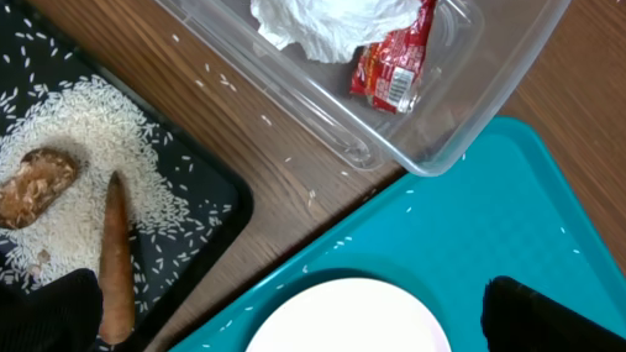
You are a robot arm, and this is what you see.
tool tip to the white plate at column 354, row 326, distance please
Tell me briefly.
Around 27.5 cm to the white plate.
Measured only along the gripper's pointing direction, how far away from the fingertips is the red wrapper? Tell me briefly.
About 25.8 cm.
Side of the red wrapper with respect to the end effector: left or right? Answer in a sentence.
Pretty sure it's right.
